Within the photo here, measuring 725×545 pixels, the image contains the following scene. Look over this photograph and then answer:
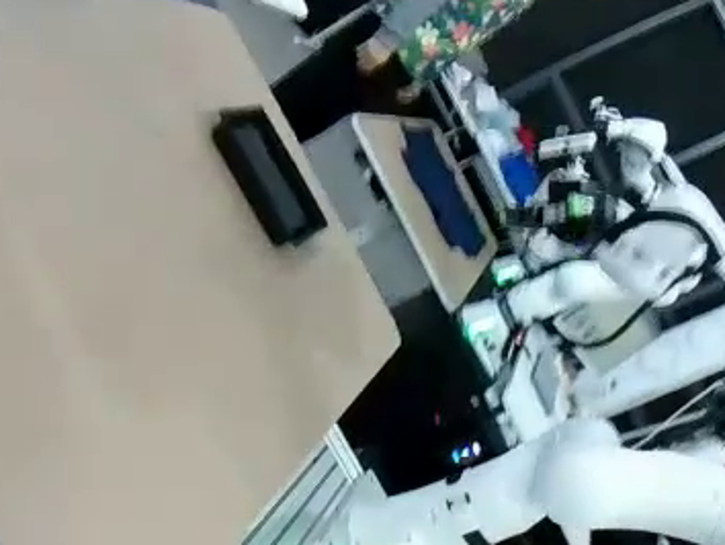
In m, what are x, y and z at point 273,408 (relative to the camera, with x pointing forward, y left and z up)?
(0.725, 0.090, -0.134)

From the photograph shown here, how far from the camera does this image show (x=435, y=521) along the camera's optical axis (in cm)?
95.7

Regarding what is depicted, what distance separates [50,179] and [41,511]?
0.28 meters

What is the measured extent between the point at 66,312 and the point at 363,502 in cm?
62.1

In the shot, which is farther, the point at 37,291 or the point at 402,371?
the point at 402,371

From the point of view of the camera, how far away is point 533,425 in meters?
2.22

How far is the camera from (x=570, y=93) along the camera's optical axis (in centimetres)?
461.5

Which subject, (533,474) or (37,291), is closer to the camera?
(37,291)

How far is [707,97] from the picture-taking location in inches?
172.61

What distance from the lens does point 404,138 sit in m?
2.32

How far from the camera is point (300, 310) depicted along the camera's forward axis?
34.79 inches

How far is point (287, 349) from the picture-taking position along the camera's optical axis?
811mm

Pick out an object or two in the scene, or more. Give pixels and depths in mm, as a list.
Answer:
- tray (269,181): 941 mm

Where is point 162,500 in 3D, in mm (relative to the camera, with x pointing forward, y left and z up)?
(520, 151, -166)

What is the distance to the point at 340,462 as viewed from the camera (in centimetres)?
108.1

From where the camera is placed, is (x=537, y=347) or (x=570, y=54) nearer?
(x=537, y=347)

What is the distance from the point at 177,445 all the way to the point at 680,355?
13.170 ft

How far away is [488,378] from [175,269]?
1.51 m
